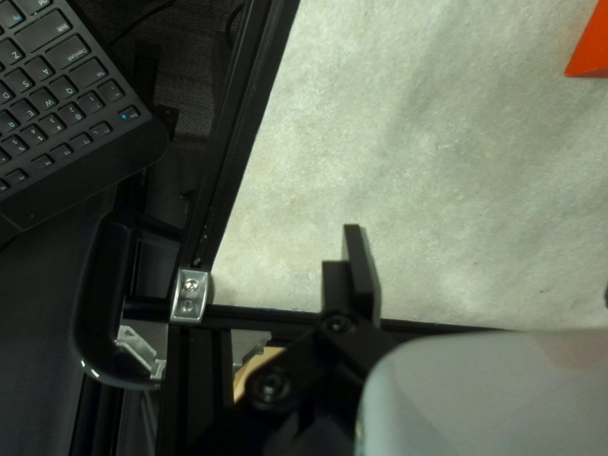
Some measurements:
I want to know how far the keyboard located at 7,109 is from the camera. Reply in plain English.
The depth of the keyboard located at 7,109 is 13.9 inches.
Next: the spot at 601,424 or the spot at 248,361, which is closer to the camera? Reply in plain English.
Checking the spot at 601,424 against the spot at 248,361, the one with less depth is the spot at 601,424.
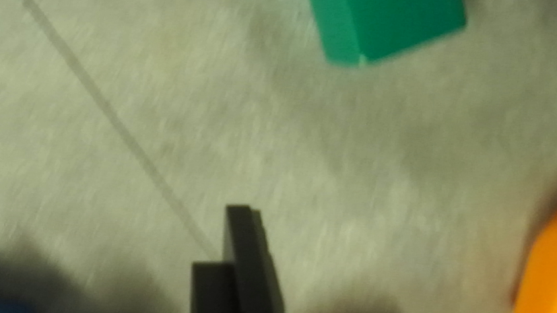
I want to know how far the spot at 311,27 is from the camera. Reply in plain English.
The depth of the spot at 311,27 is 9.1 inches.
